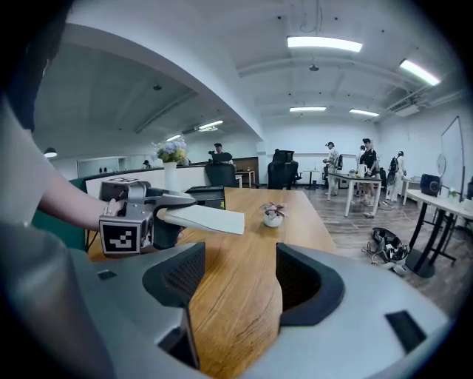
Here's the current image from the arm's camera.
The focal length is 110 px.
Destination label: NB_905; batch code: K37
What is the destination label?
NB_905

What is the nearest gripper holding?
Nothing

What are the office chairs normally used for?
Sitting on

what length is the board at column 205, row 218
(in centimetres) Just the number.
15.8

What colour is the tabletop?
Light brown

